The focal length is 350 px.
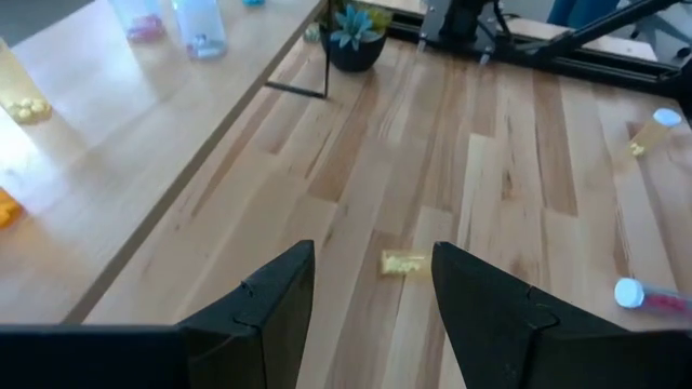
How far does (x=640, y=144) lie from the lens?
47.3 centimetres

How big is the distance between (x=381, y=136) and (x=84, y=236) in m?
0.349

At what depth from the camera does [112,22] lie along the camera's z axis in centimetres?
31.6

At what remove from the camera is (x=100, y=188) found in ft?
0.666

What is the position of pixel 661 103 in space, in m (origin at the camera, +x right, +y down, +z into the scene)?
(0.502, -0.152, 0.556)

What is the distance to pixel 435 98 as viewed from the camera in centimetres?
52.3

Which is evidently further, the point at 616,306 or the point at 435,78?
the point at 435,78

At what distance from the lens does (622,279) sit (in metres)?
0.355

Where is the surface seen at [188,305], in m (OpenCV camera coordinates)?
(-0.143, 0.096, 0.311)

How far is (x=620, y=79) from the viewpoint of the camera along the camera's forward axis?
0.567 metres

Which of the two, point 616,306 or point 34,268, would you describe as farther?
point 616,306

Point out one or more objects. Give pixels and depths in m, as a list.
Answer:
- yellowish bottle (402, 263): 0.349 m

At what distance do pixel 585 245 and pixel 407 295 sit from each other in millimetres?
212

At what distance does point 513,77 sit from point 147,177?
22.37 inches

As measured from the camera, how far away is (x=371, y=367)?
290mm

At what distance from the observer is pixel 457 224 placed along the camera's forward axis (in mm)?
385

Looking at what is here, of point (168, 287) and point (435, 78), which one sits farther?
point (435, 78)

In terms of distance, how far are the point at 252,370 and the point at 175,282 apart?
312mm
